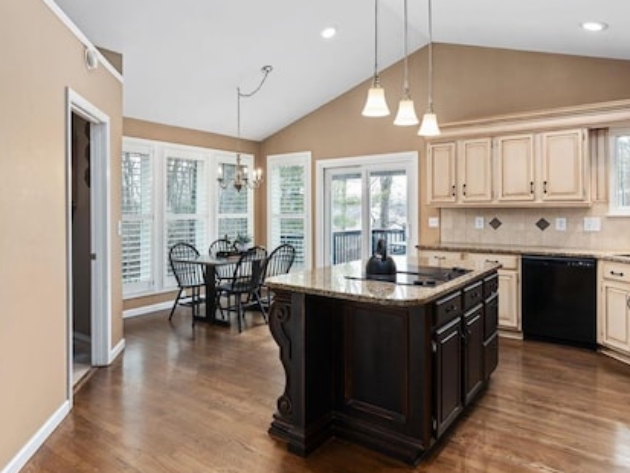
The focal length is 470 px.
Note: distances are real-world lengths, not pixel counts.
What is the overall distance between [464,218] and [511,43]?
1954mm

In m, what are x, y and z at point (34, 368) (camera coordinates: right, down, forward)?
(-1.58, 0.74, 2.64)

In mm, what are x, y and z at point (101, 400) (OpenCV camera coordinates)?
(-1487, 1131, 3304)

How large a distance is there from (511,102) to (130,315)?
5040 mm

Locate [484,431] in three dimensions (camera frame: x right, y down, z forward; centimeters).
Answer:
(101, 116, 296)

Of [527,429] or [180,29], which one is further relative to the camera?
[180,29]

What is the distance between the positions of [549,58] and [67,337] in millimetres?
5203

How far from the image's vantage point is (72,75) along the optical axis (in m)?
3.09

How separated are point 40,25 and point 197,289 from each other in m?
3.70

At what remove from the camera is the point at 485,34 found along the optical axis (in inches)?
187

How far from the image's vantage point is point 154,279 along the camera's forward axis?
602 cm

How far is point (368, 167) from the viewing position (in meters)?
6.41

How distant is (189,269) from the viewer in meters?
5.53

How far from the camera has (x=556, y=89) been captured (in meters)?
5.00

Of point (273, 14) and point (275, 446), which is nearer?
point (275, 446)

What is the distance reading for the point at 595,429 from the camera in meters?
3.00

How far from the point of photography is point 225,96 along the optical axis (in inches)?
224

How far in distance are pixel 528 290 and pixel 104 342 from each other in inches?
156

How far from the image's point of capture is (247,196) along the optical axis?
7.32 meters

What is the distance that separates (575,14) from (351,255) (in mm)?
3962

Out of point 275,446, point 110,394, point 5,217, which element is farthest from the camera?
point 110,394

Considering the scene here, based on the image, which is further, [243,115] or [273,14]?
[243,115]

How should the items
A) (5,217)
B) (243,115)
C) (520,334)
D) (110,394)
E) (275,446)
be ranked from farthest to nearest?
(243,115), (520,334), (110,394), (275,446), (5,217)
